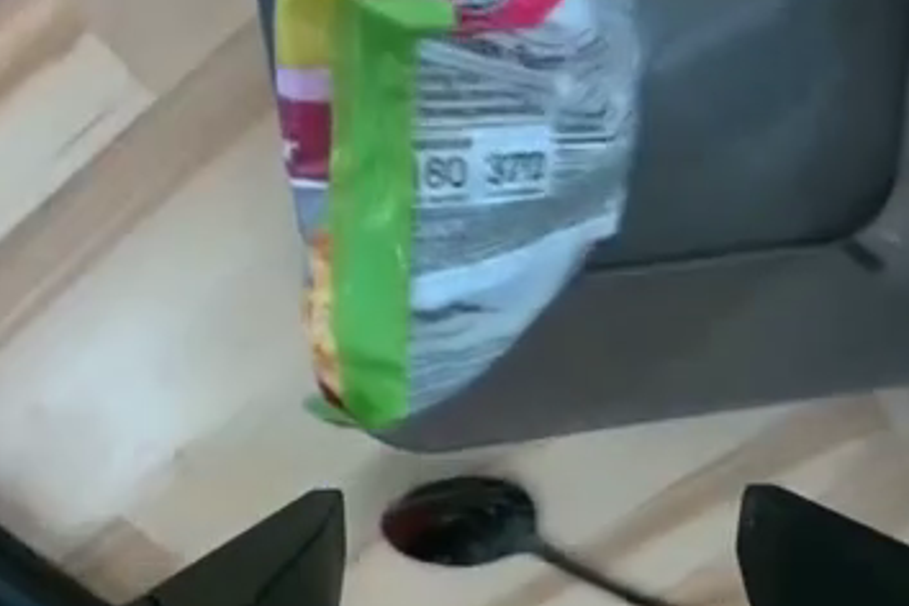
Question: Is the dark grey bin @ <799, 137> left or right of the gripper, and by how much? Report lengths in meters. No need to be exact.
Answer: Best guess: 0.10 m right.

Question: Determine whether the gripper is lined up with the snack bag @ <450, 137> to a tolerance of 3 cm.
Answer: no

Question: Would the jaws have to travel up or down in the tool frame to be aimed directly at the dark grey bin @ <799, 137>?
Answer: Move the gripper up.

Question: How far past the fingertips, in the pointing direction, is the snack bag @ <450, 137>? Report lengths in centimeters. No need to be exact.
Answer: 5 cm more.

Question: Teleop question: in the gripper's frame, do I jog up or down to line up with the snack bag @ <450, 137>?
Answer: Go up.

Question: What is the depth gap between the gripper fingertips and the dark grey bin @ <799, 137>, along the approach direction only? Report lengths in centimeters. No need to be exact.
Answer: About 18 cm, forward only.

